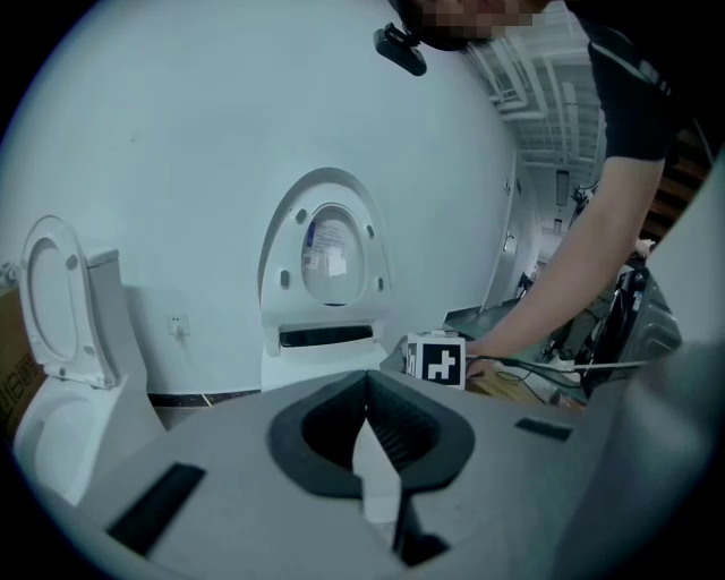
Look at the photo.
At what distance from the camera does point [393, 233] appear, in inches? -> Looks like 29.0 inches.
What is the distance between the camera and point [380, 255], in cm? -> Around 54.9 centimetres.
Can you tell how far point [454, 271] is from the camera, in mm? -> 1121 millimetres or so.
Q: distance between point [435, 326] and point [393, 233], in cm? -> Approximately 83.7 centimetres.
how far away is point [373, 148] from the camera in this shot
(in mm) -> Depth: 551 millimetres.
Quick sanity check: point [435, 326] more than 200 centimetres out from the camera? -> No.
